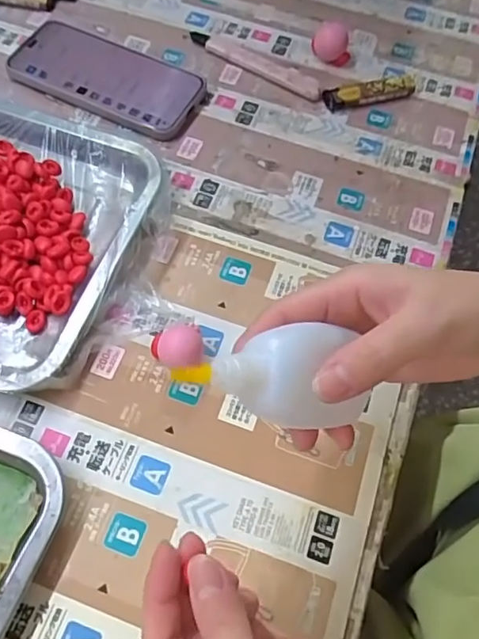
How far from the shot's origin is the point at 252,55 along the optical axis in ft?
1.677

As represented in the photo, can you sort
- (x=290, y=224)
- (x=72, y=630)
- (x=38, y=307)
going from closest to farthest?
(x=72, y=630)
(x=38, y=307)
(x=290, y=224)

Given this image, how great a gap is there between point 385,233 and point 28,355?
27.2 cm

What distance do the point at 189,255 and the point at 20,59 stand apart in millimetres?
245

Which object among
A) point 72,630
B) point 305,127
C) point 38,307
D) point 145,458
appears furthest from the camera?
point 305,127

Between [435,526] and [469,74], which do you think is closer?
[435,526]

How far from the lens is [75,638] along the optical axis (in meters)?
0.278

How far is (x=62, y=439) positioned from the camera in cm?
33.0

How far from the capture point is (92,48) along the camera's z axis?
491 millimetres

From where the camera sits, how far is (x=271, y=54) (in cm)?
52.4

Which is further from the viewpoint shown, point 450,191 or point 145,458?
point 450,191

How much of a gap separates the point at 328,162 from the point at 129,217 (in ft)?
0.597

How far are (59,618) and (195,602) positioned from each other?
11.3 centimetres

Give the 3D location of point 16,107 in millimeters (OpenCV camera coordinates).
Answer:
(-176, -166, 430)

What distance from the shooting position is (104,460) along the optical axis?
12.80 inches

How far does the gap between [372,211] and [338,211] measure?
27mm

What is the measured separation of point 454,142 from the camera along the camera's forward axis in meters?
0.482

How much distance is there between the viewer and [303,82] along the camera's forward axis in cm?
49.0

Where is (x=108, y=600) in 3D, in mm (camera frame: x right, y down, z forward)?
(-71, 152, 289)

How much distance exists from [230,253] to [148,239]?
0.198 feet

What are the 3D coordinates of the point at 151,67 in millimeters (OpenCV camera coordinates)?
(-77, -218, 483)

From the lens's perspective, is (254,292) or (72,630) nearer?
(72,630)

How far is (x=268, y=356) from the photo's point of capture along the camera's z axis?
8.34 inches
